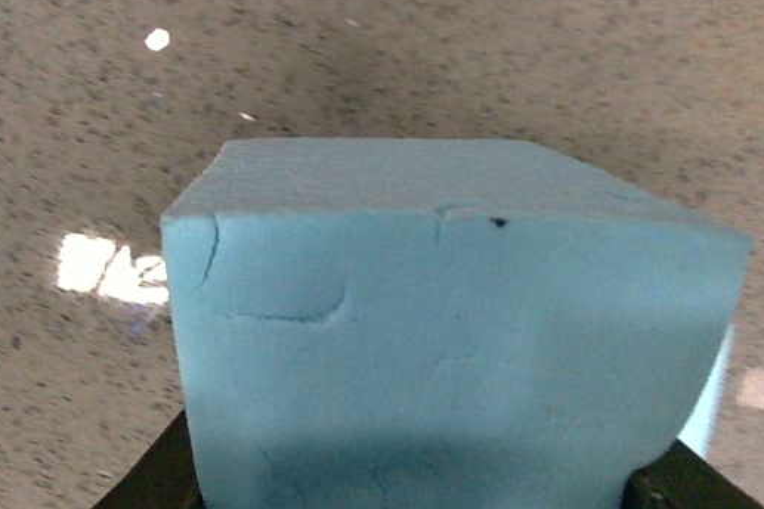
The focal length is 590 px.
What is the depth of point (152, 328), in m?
0.188
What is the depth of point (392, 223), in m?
0.058
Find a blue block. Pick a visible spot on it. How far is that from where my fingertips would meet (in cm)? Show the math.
Where the fingertips would meet: pixel (403, 354), depth ~ 10.2 cm
Blue block: pixel (441, 338), depth ~ 6.2 cm
Forward = object depth - fingertip depth = 6.2 - 10.2 = -4.0 cm
Right of the fingertips ~ 0.0 cm
Down from the fingertips ~ -0.9 cm
Total distance = sqrt(forward**2 + right**2 + down**2) = sqrt((-4.0)**2 + 0.0**2 + (-0.9)**2) = 4.1 cm
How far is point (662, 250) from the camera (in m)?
0.061
